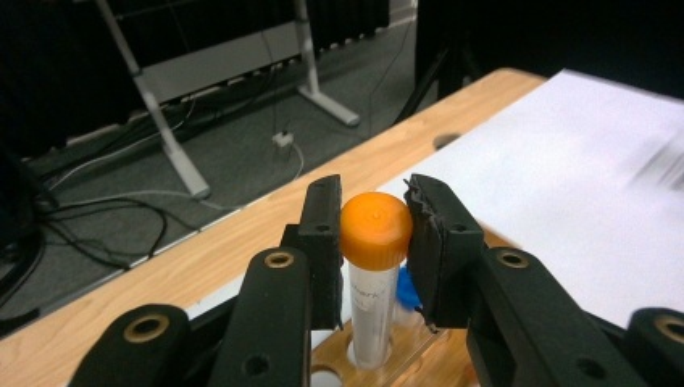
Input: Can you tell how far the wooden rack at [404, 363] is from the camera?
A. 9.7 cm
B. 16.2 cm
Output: B
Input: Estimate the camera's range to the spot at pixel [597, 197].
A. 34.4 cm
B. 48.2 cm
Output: A
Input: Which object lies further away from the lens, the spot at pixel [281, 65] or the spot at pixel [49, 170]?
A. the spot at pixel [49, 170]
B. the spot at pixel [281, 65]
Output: B
